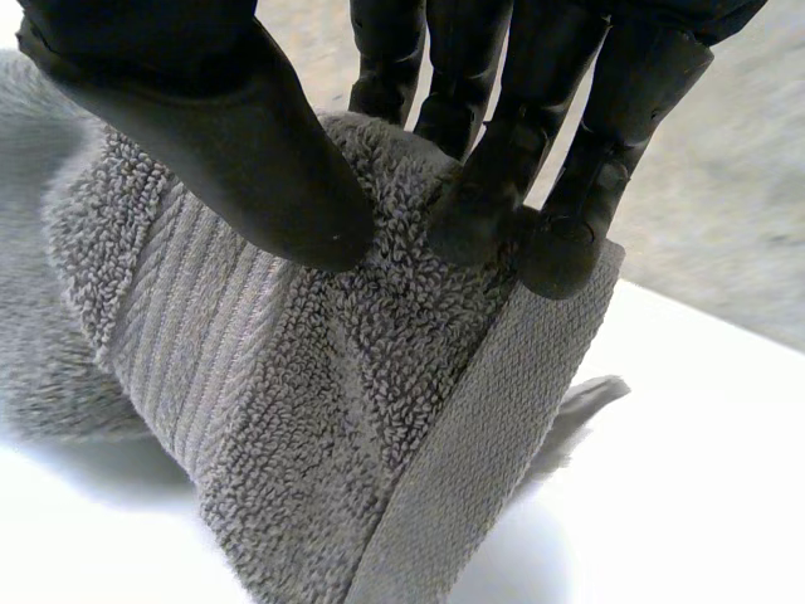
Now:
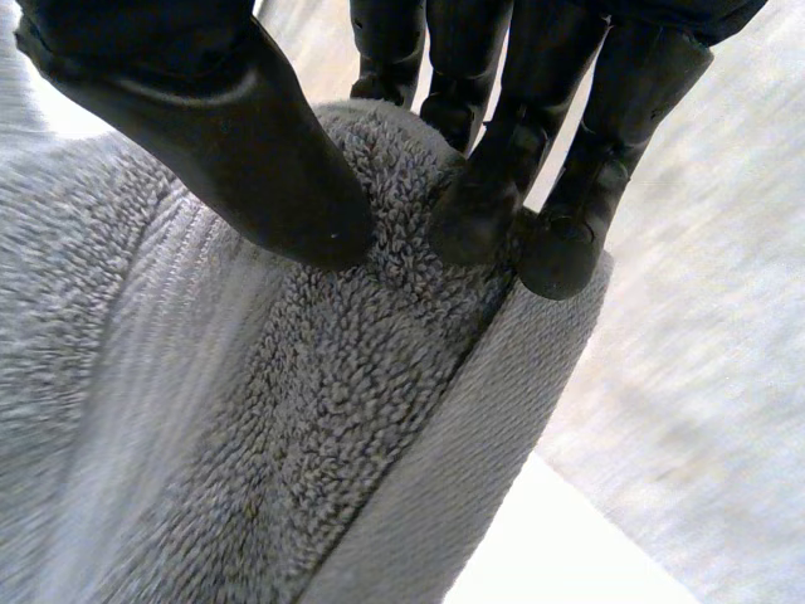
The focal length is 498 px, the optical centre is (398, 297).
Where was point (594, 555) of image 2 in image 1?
[721, 344]
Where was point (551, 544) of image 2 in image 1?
[673, 341]
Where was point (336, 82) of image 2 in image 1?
out of view
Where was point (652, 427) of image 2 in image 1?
[749, 193]
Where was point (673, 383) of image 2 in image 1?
[764, 133]
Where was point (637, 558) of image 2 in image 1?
[765, 340]
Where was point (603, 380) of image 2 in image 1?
[680, 163]
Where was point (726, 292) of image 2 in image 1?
out of view
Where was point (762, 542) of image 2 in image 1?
out of view
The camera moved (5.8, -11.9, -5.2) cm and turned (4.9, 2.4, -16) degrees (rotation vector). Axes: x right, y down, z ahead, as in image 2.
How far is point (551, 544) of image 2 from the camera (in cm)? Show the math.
Match in image 1: (673, 341)
Lens distortion: small
Corrected for the turn = (673, 341) rotated by (-4.9, -2.4, 16) degrees = (623, 454)
Parallax in y = 454 − 544 = -90 px
Pixels from centre = 454 − 297 = 157 px
Depth = (focal length × move down − pixels from centre × move ahead) ÷ parallax = (498 × (-11.9) − 157 × (-5.2)) ÷ (-90) = (-5926.2 − (-816.4)) ÷ (-90) = -5109.8 ÷ (-90) = 56.8 cm
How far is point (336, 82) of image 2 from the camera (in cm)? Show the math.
Match in image 1: out of view, so can't triangulate
Depth by eye ≈ 83.9 cm
